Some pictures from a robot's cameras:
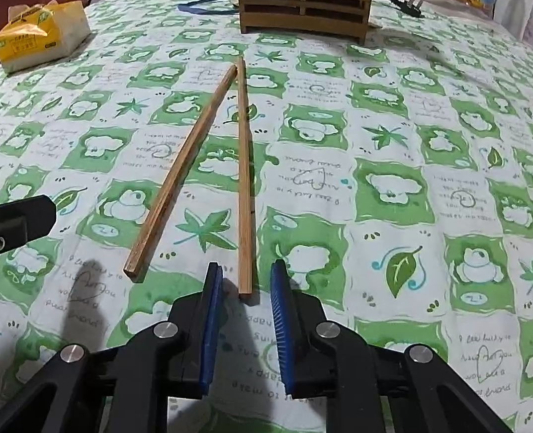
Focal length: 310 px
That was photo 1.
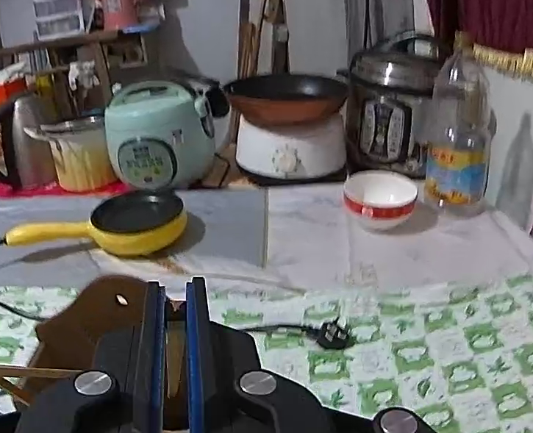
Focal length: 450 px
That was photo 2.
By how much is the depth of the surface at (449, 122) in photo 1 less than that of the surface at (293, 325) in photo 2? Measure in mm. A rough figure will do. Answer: 309 mm.
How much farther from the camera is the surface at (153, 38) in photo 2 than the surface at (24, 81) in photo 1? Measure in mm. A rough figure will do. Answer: 1783 mm.
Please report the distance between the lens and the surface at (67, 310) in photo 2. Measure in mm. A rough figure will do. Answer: 286 mm.
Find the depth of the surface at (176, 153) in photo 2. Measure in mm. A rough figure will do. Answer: 829 mm.
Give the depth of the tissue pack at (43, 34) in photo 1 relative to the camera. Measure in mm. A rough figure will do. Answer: 248 mm.
